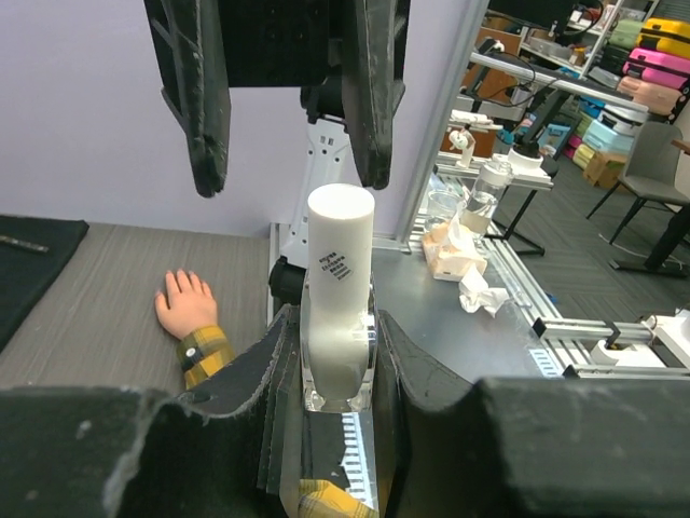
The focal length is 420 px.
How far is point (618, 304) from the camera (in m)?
2.44
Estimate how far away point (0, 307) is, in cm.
58.8
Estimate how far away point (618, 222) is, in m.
3.46
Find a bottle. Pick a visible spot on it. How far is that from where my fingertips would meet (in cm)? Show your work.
Where the fingertips would meet: at (336, 313), depth ≈ 14.9 cm
Bottle: at (494, 177), depth ≈ 91.4 cm
Ahead = object depth - fingertip depth = 91.4 - 14.9 = 76.5 cm
Right of the fingertips ≈ 32.4 cm
Down from the fingertips ≈ -19.9 cm
Total distance = sqrt(ahead^2 + right^2 + down^2) = sqrt(76.5^2 + 32.4^2 + (-19.9)^2) = 85.4 cm
